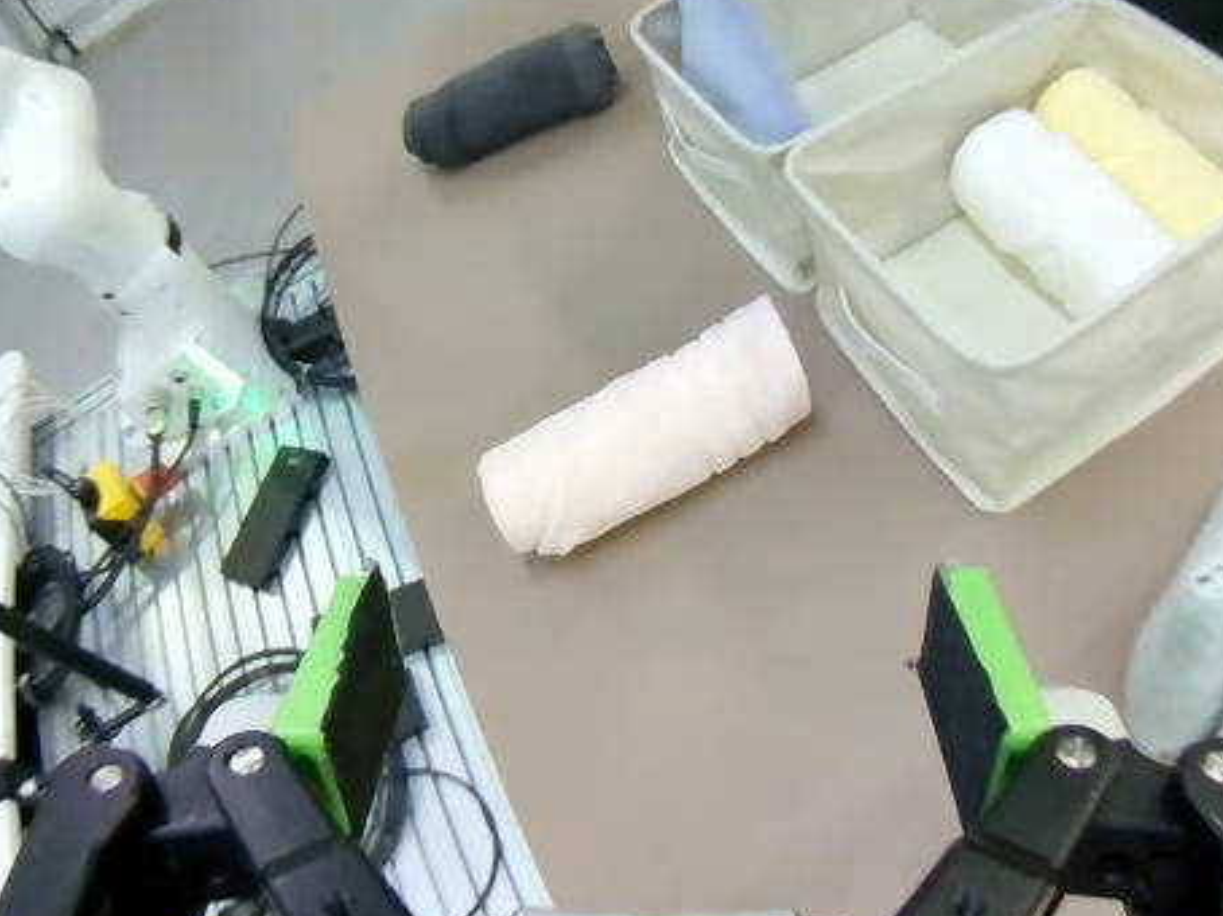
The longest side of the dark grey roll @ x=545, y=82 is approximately 8 in.
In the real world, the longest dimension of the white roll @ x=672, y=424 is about 8 in.
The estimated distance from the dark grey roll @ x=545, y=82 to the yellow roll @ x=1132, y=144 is 20 in.
